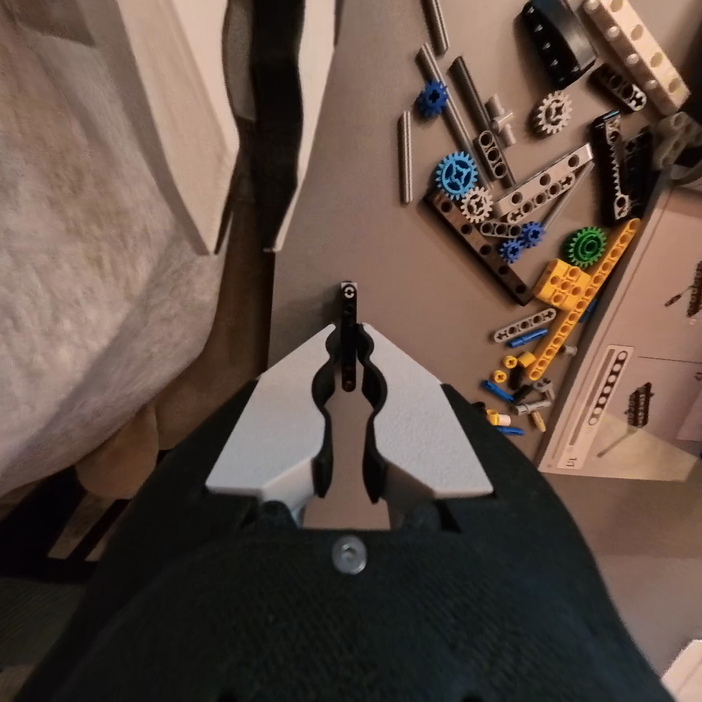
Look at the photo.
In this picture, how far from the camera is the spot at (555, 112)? 14.5 cm.
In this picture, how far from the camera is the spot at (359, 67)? 13.7 cm.
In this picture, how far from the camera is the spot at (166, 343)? 15.1 cm.
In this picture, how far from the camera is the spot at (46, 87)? 8.3 cm.
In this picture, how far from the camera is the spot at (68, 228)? 9.3 cm.
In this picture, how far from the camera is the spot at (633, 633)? 29.5 cm.
